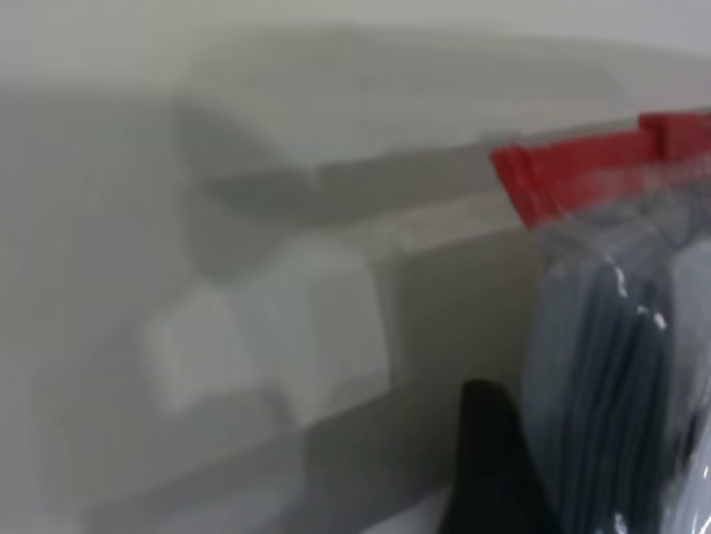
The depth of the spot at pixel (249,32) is eleven centimetres.
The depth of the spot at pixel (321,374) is twelve centimetres.
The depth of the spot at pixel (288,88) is twelve centimetres.
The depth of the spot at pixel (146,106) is ten centimetres.
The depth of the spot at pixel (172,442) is eleven centimetres.
